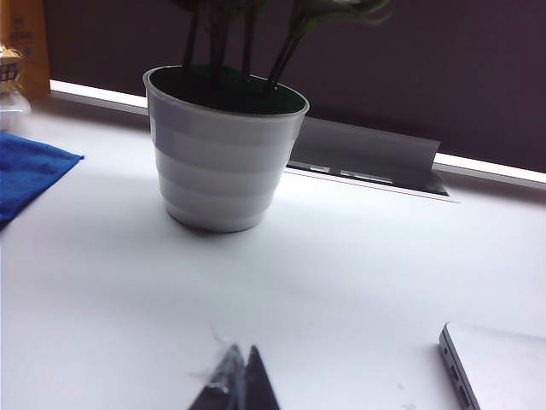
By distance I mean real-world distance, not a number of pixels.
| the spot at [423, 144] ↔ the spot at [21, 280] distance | 58 cm |
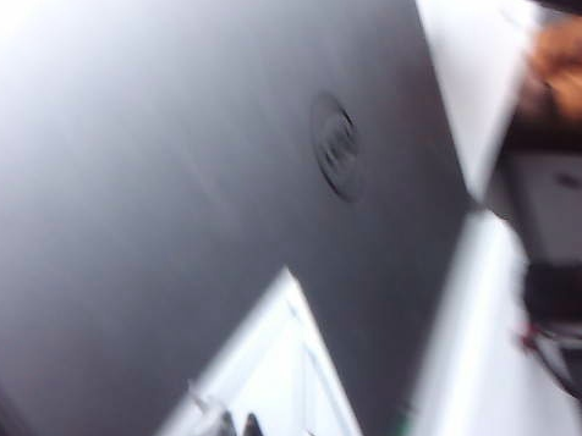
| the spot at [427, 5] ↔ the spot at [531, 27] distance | 46 cm |
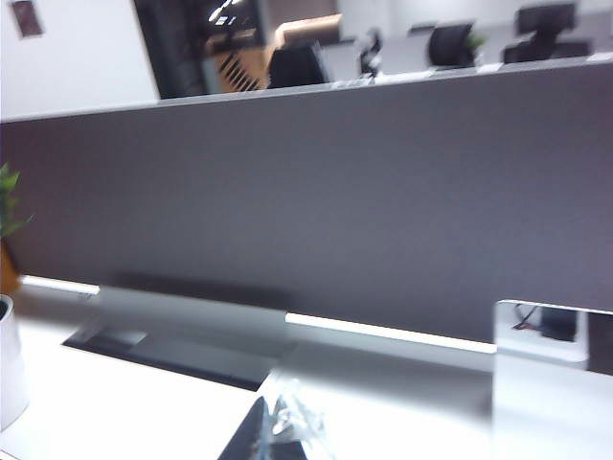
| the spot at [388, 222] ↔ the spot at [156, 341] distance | 41 cm |
